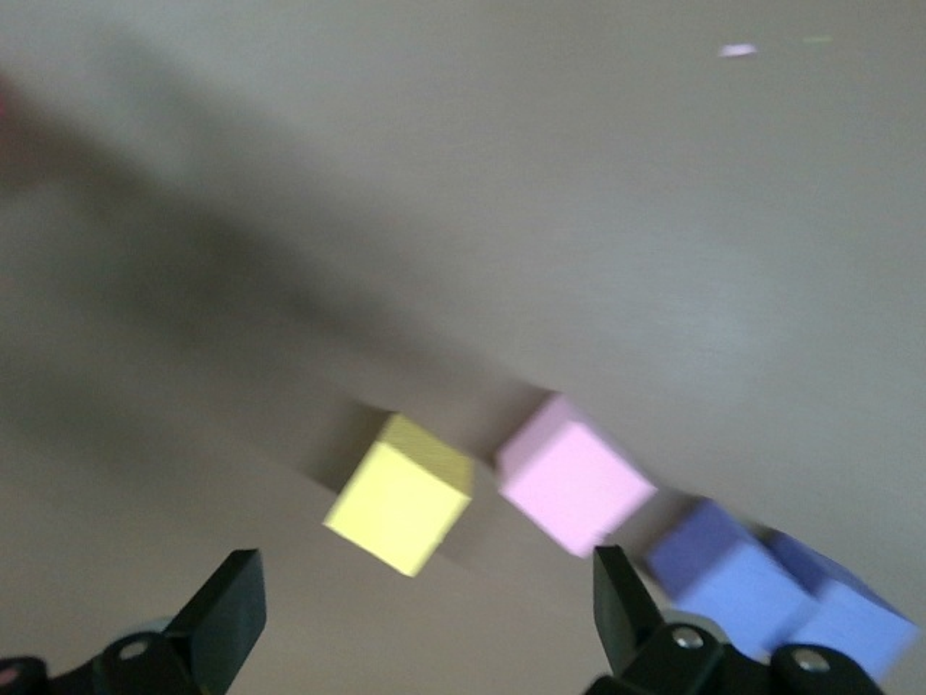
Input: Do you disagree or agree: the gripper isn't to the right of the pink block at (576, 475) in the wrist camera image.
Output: Agree.
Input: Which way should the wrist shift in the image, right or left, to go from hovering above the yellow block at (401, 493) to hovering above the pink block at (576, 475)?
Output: Right.
